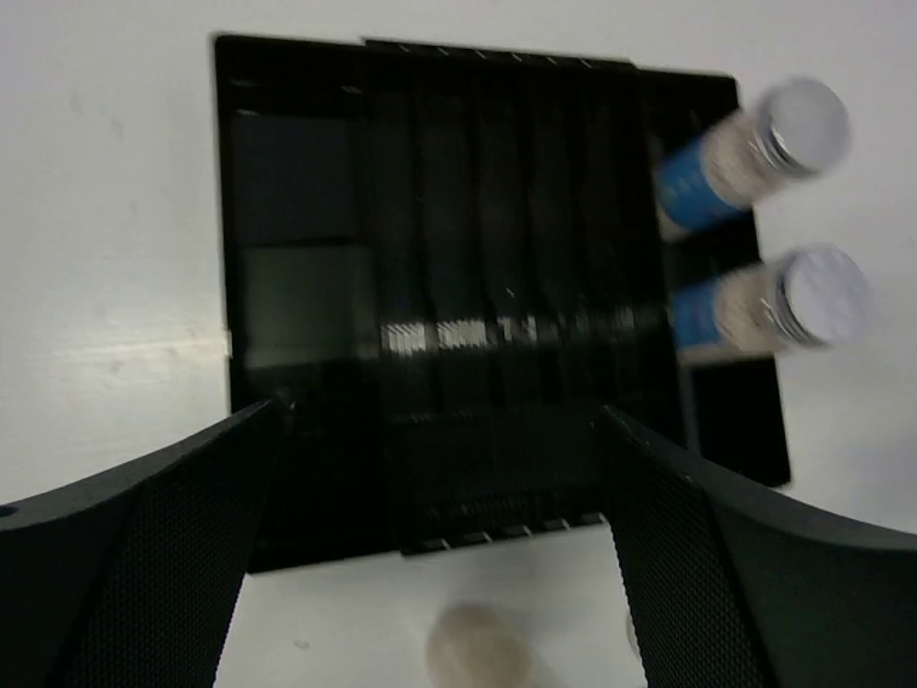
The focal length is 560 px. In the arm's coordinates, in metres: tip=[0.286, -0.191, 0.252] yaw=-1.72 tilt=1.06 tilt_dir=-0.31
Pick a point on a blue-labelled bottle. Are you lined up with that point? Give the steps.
Blue-labelled bottle: at (781, 142)
Going straight down, the gripper lands at: (356, 426)
Gap right in the picture ≈ 0.218 m
Gap up in the picture ≈ 0.158 m
Picture right, in the arm's axes = (cos(yaw), sin(yaw)) = (cos(-1.72), sin(-1.72)) = (-0.149, -0.989)
Picture up, in the arm's axes = (-sin(yaw), cos(yaw)) = (0.989, -0.149)
Move = gap right × picture right + gap up × picture up = 0.218 × (-0.149, -0.989) + 0.158 × (0.989, -0.149) = (0.124, -0.239) m
Target = tip + move = (0.286, -0.191) + (0.124, -0.239) = (0.410, -0.430) m
Length of the move = √(0.124² + (-0.239)²) = 0.269 m
Lined up (within 0.02 m)? 0.269 ≥ 0.02, so no
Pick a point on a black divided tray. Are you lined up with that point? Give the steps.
Black divided tray: at (450, 268)
Going straight down, the gripper lands at: (356, 426)
Gap right in the picture ≈ 0.061 m
Gap up in the picture ≈ 0.112 m
Picture right, in the arm's axes = (cos(yaw), sin(yaw)) = (cos(-1.72), sin(-1.72)) = (-0.149, -0.989)
Picture up, in the arm's axes = (-sin(yaw), cos(yaw)) = (0.989, -0.149)
Move = gap right × picture right + gap up × picture up = 0.061 × (-0.149, -0.989) + 0.112 × (0.989, -0.149) = (0.102, -0.077) m
Target = tip + move = (0.286, -0.191) + (0.102, -0.077) = (0.388, -0.268) m
Length of the move = √(0.102² + (-0.077)²) = 0.128 m
Lined up (within 0.02 m)? 0.128 ≥ 0.02, so no
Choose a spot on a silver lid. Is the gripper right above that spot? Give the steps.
Silver lid: at (804, 122)
Going straight down, the gripper lands at: (356, 426)
Gap right in the picture ≈ 0.233 m
Gap up in the picture ≈ 0.173 m
Picture right, in the arm's axes = (cos(yaw), sin(yaw)) = (cos(-1.72), sin(-1.72)) = (-0.149, -0.989)
Picture up, in the arm's axes = (-sin(yaw), cos(yaw)) = (0.989, -0.149)
Move = gap right × picture right + gap up × picture up = 0.233 × (-0.149, -0.989) + 0.173 × (0.989, -0.149) = (0.136, -0.256) m
Target = tip + move = (0.286, -0.191) + (0.136, -0.256) = (0.422, -0.447) m
Length of the move = √(0.136² + (-0.256)²) = 0.290 m
Lined up (within 0.02 m)? 0.290 ≥ 0.02, so no
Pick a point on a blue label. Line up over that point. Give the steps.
Blue label: at (689, 201)
Going straight down, the gripper lands at: (356, 426)
Gap right in the picture ≈ 0.220 m
Gap up in the picture ≈ 0.158 m
Picture right, in the arm's axes = (cos(yaw), sin(yaw)) = (cos(-1.72), sin(-1.72)) = (-0.149, -0.989)
Picture up, in the arm's axes = (-sin(yaw), cos(yaw)) = (0.989, -0.149)
Move = gap right × picture right + gap up × picture up = 0.220 × (-0.149, -0.989) + 0.158 × (0.989, -0.149) = (0.123, -0.241) m
Target = tip + move = (0.286, -0.191) + (0.123, -0.241) = (0.409, -0.432) m
Length of the move = √(0.123² + (-0.241)²) = 0.271 m
Lined up to begin with (within 0.02 m)? 0.271 ≥ 0.02, so no
